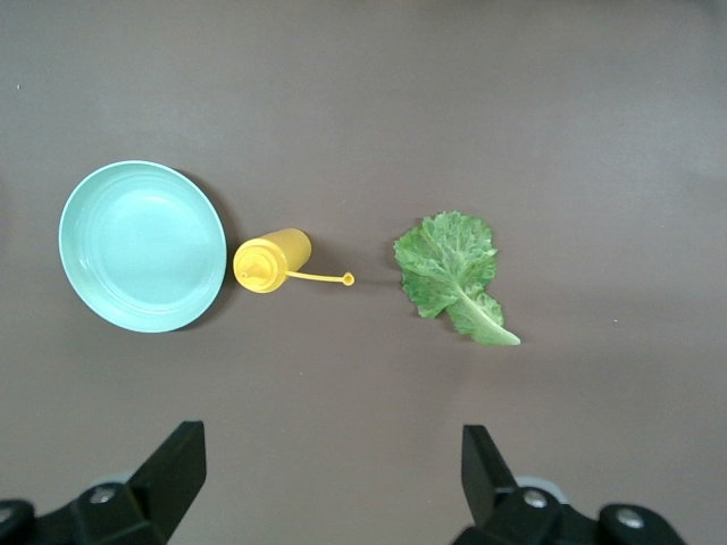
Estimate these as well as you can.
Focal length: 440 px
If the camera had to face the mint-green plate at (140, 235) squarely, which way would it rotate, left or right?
left

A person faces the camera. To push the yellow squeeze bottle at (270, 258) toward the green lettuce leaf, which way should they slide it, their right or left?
left

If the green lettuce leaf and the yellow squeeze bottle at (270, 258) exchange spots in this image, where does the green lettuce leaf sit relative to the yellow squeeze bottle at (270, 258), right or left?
left

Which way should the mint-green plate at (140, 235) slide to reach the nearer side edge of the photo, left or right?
left

